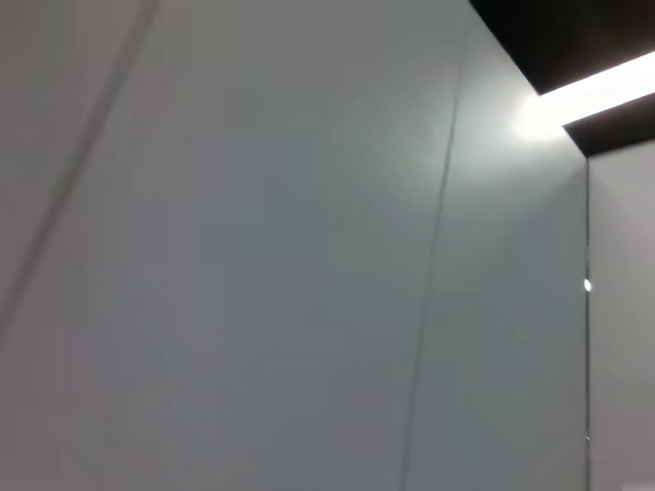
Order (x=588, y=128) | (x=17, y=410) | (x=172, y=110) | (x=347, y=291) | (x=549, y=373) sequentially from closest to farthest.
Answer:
(x=17, y=410), (x=172, y=110), (x=347, y=291), (x=549, y=373), (x=588, y=128)

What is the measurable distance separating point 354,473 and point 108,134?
320 millimetres

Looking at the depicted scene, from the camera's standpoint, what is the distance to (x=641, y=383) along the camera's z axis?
0.871 m

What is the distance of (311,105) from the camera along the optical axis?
516mm

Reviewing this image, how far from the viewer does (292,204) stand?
485mm

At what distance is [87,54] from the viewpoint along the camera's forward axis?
362 millimetres

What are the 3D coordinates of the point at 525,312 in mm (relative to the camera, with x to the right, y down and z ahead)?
(259, 82, 793)

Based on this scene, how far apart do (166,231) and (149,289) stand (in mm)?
39

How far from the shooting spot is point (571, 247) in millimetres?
946

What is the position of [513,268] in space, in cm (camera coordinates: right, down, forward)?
(24.1, 2.5, 78.2)

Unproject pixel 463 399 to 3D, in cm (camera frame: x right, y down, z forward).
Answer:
(14.7, 15.7, 64.9)

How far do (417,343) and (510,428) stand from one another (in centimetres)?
21.0

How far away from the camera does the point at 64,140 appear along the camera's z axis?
0.347 meters

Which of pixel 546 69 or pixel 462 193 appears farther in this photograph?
pixel 546 69

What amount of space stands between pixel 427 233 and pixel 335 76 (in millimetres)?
189

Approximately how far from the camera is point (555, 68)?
76.94 inches

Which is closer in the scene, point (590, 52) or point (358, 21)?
point (358, 21)

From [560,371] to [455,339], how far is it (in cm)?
27.7

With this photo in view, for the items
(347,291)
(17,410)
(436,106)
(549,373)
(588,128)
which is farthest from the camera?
(588,128)

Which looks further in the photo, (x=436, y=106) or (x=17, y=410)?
(x=436, y=106)

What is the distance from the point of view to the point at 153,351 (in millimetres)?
376

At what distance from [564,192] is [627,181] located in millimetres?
148

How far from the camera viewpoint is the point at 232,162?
1.450 ft
